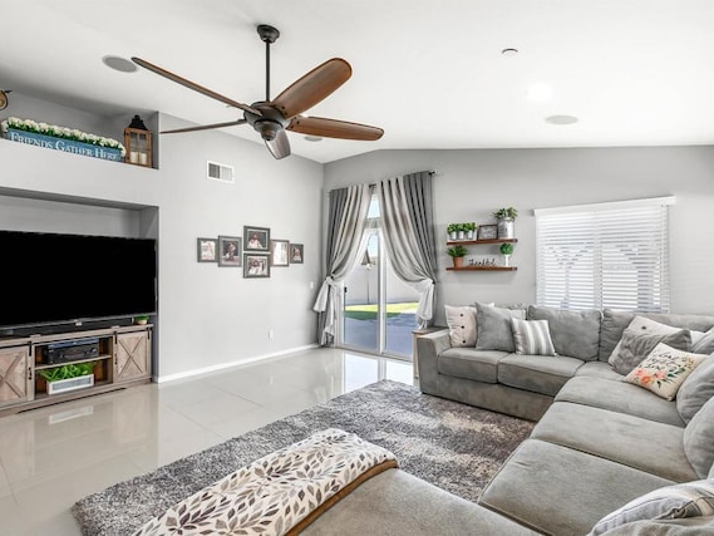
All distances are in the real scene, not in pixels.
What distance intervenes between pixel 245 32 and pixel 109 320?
3.57 metres

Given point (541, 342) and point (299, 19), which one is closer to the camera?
point (299, 19)

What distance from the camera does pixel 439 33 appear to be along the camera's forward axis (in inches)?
94.2

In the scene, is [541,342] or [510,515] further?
[541,342]

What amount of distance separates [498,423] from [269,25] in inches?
139

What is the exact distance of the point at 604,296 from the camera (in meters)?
4.23

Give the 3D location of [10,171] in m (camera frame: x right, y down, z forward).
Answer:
(-3.16, -0.88, 3.49)

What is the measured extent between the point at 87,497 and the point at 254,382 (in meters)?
2.33

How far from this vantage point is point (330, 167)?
652cm

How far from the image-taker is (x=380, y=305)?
6.07 meters

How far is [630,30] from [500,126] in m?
1.84

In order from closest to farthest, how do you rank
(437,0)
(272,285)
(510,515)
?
(510,515) < (437,0) < (272,285)

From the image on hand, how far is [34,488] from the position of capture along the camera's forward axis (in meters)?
2.39

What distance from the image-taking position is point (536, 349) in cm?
371

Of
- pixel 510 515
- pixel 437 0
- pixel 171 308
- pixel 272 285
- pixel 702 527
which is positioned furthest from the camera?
pixel 272 285

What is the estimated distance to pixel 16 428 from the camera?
3.27 m

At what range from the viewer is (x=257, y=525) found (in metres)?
1.18

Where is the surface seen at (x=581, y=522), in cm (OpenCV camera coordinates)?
(77, 88, 133)

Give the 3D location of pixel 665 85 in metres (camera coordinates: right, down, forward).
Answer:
(2.15, -1.27, 2.69)

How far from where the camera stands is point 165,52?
9.82 ft

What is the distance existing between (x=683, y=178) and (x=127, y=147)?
5887mm

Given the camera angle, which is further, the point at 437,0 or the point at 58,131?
the point at 58,131

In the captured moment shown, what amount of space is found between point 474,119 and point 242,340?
405 cm
